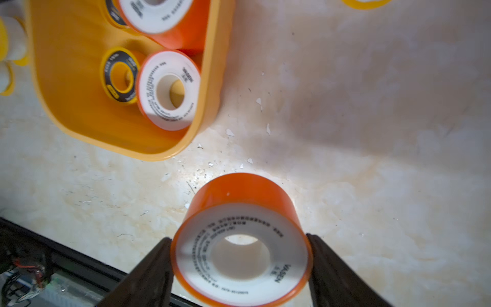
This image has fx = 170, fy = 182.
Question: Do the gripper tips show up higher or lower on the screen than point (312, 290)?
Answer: higher

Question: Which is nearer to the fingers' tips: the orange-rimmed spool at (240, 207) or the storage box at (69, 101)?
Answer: the orange-rimmed spool

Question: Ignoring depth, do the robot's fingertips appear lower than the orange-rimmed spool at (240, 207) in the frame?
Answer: yes

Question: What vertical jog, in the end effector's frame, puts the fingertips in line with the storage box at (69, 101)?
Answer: 5.2 cm up

